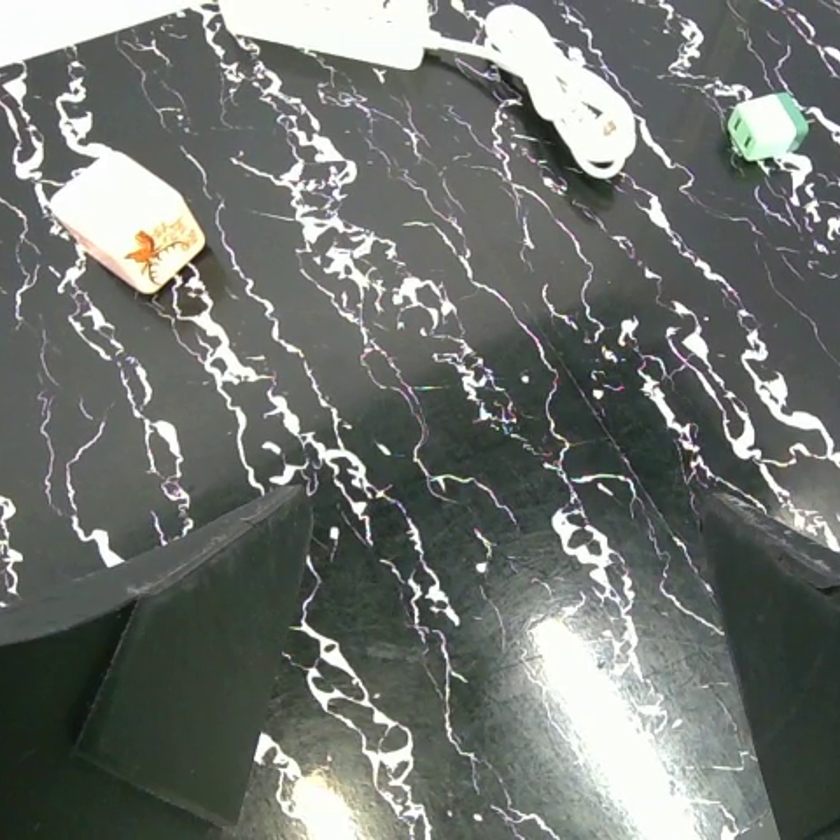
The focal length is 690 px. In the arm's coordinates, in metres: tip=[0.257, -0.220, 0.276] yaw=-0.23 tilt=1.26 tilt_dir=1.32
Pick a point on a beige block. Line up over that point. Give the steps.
Beige block: at (130, 217)
Going straight down, the gripper lands at: (474, 633)
Gap right in the picture ≈ -0.217 m
Gap up in the picture ≈ 0.230 m
Picture right, in the arm's axes = (cos(yaw), sin(yaw)) = (cos(-0.23), sin(-0.23)) = (0.974, -0.228)
Picture up, in the arm's axes = (-sin(yaw), cos(yaw)) = (0.228, 0.974)
Move = gap right × picture right + gap up × picture up = -0.217 × (0.974, -0.228) + 0.230 × (0.228, 0.974) = (-0.159, 0.273) m
Goal = tip + move = (0.257, -0.220) + (-0.159, 0.273) = (0.098, 0.053) m
Distance to move = √((-0.159)² + 0.273²) = 0.316 m
Lined up already (within 0.02 m)? 0.316 ≥ 0.02, so no
